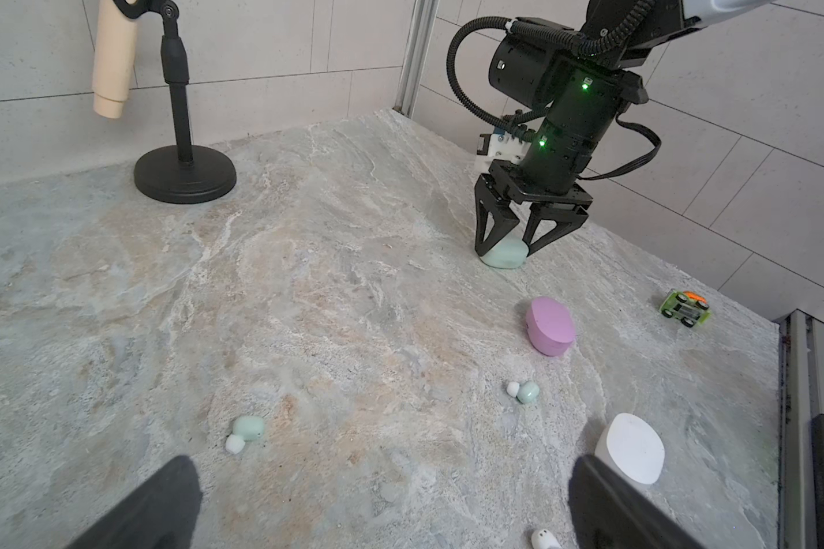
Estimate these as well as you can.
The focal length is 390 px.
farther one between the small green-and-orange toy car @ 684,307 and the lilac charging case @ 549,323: The small green-and-orange toy car
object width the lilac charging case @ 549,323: 4.8cm
